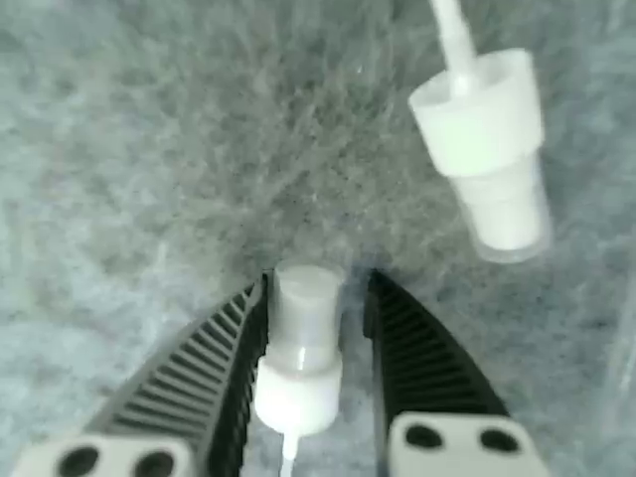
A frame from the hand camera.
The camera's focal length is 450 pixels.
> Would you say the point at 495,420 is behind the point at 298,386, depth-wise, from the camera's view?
No
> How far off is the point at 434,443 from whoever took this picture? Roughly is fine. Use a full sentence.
The point at 434,443 appears at a camera distance of 3 inches.
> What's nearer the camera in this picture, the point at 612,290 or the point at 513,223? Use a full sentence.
Comparing the point at 612,290 with the point at 513,223, the nearer to the camera is the point at 513,223.
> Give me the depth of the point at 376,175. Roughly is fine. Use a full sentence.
Seen from the camera, the point at 376,175 lies at a depth of 4 inches.
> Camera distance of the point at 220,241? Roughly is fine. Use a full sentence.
Seen from the camera, the point at 220,241 lies at a depth of 5 inches.
